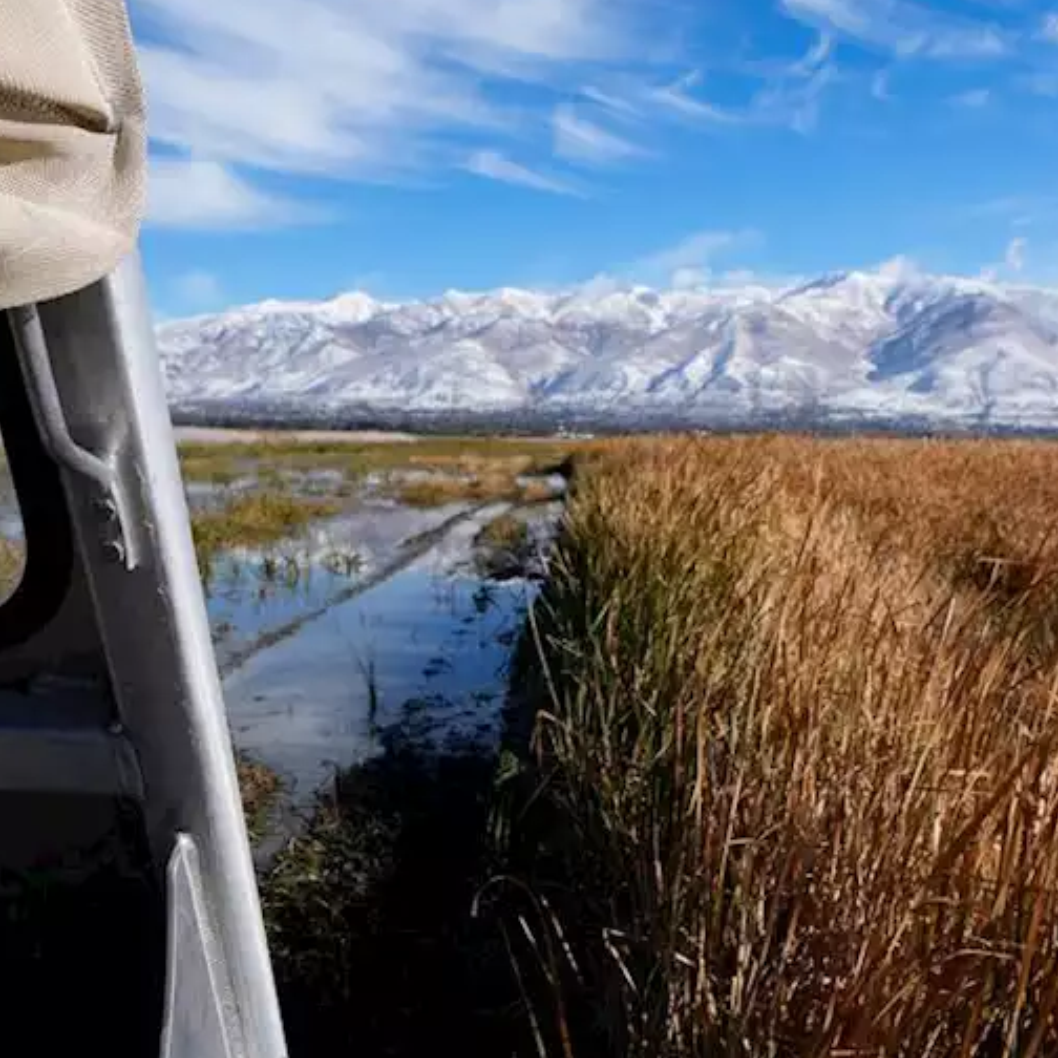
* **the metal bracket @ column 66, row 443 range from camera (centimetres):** 86.5
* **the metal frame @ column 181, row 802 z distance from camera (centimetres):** 96.6
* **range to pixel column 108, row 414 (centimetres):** 86.4
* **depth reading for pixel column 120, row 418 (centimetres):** 86.6
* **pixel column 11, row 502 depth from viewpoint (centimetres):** 98.7
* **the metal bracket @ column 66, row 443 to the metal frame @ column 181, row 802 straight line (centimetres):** 25.1
